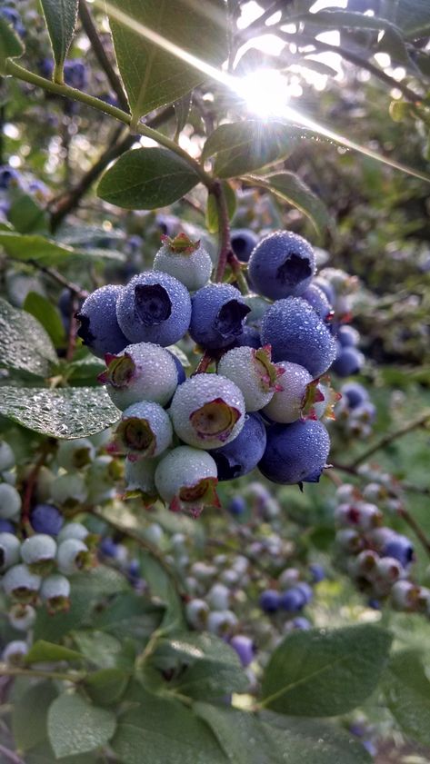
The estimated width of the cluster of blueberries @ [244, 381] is 2 in.
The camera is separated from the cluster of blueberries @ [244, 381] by 6 in.
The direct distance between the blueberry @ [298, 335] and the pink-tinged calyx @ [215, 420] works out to 1 in.
